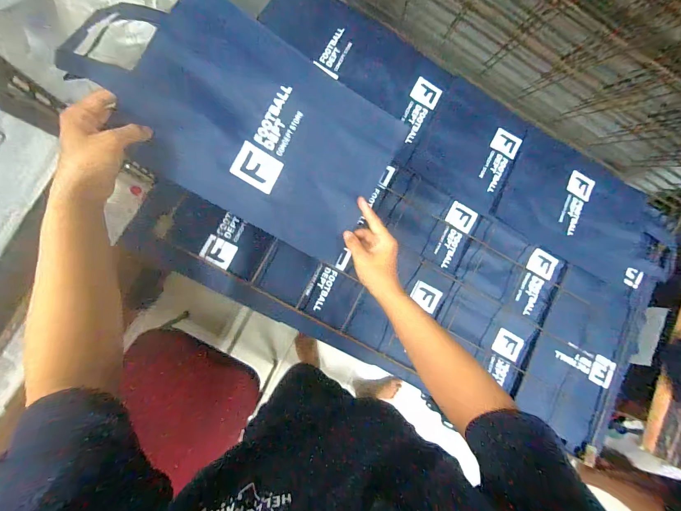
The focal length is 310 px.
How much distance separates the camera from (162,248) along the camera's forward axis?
601 millimetres

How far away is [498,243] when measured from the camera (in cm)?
70.7

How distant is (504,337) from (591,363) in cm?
22.5

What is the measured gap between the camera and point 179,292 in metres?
1.268

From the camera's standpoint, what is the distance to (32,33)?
102.1 centimetres

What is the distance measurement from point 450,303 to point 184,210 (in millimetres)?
587

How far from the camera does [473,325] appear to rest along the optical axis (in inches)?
27.11

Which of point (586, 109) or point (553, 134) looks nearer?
point (586, 109)

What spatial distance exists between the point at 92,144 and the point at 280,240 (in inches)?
13.73

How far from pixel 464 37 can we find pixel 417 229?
1.297ft

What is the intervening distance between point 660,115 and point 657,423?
69.8 centimetres

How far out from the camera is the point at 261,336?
138.9 cm

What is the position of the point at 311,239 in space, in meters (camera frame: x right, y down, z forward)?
(-0.062, -0.034, 0.658)

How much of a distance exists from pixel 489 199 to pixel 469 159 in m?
0.100

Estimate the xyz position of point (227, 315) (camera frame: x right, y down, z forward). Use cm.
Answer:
(-49.9, 26.5, 136.9)

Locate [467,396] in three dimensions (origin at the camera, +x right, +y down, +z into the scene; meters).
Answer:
(0.159, 0.176, 0.391)

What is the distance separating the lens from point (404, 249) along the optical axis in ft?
2.279

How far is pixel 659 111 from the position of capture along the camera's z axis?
554 millimetres

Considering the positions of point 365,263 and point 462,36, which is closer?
point 365,263

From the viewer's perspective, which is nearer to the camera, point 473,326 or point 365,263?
point 365,263

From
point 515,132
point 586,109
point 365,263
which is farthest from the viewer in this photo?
point 515,132

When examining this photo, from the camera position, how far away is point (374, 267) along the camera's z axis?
456 mm

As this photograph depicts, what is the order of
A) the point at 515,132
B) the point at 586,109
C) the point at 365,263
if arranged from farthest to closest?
the point at 515,132
the point at 586,109
the point at 365,263
